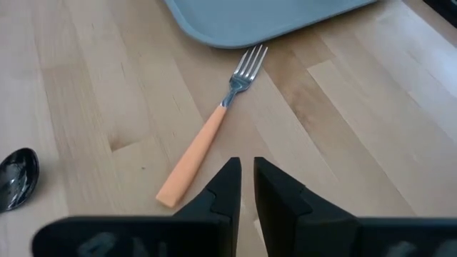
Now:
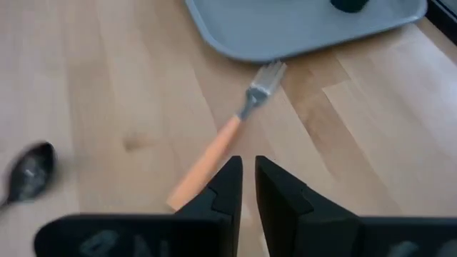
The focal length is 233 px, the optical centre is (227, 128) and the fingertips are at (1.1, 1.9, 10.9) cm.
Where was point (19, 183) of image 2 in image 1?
[2, 192]
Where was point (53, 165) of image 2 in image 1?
[36, 172]
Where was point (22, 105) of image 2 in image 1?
out of view
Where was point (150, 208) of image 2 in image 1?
[141, 206]
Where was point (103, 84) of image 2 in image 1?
[82, 84]
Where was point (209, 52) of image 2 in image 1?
[189, 42]
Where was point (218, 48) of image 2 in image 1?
[198, 38]
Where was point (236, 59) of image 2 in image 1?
[219, 47]
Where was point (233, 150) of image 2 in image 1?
[221, 138]
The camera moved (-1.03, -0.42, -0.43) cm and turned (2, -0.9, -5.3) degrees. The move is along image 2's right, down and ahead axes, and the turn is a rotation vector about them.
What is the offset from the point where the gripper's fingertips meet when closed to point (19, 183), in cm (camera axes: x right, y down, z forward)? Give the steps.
In image 1: (2, 192)
Lens distortion: small
Corrected for the turn = (2, 192) rotated by (-2, 0.9, 5.3) degrees = (2, 179)
Shift in x = 2 − 19 = -17 px
Pixels from centre = 2 − 227 = -225 px
Depth = (focal length × move right − pixels from centre × move ahead) / shift = (233 × (-1.03) − (-225) × (-0.43)) / (-17) = (-239.99 − 96.75) / (-17) = -336.74 / (-17) = 19.8 cm
Right of the camera ≈ -18.0 cm
Down from the camera ≈ 4.7 cm
From the fingertips = (right, down, depth) − fingertips = (-18.0, 4.7, 19.8) − (1.1, 1.9, 10.9) = (-19.1, 2.8, 8.9) cm
Between the fingers? no
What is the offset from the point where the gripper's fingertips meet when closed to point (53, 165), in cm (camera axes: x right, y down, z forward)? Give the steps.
In image 1: (36, 172)
Lens distortion: small
Corrected for the turn = (36, 172) rotated by (-2, 0.9, 5.3) degrees = (37, 162)
Shift in x = 37 − 53 = -16 px
Pixels from centre = 37 − 227 = -190 px
Depth = (focal length × move right − pixels from centre × move ahead) / shift = (233 × (-1.03) − (-190) × (-0.43)) / (-16) = (-239.99 − 81.7) / (-16) = -321.69 / (-16) = 20.1 cm
Right of the camera ≈ -15.3 cm
Down from the camera ≈ 3.3 cm
From the fingertips = (right, down, depth) − fingertips = (-15.3, 3.3, 20.1) − (1.1, 1.9, 10.9) = (-16.4, 1.4, 9.2) cm
Between the fingers? no
